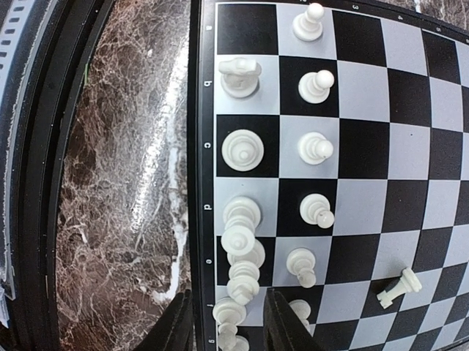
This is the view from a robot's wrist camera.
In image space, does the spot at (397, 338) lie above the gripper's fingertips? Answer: No.
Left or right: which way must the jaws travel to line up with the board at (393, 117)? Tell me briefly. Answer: My answer: right.
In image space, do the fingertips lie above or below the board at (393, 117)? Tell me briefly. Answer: The fingertips appear below the board at (393, 117) in the image.
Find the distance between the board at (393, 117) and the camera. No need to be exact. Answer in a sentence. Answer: It's 0.12 m away.
